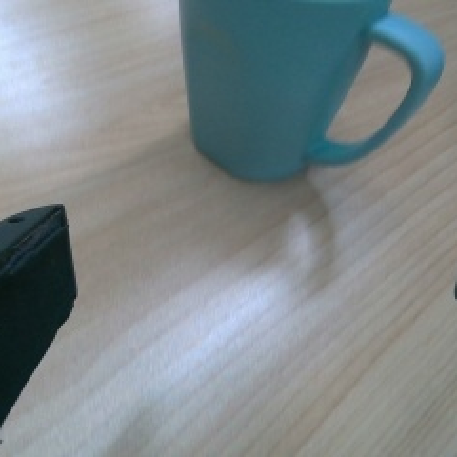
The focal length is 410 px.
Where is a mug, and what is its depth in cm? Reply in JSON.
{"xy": [284, 86], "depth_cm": 16.6}
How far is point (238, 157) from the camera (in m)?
0.205
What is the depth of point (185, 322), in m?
0.171
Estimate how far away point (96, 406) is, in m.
0.149
